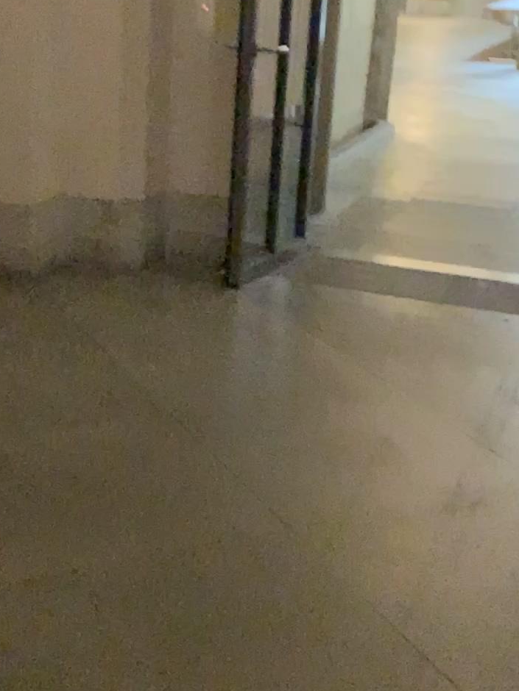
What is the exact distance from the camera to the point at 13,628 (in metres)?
2.59

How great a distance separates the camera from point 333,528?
312 centimetres

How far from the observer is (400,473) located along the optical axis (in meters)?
3.46

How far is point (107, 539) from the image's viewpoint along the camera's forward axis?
2.99m

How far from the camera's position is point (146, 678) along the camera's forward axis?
2.46 m

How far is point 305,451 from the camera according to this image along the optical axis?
357 cm

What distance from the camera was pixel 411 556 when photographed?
3.02 metres

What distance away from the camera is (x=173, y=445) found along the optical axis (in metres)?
3.54
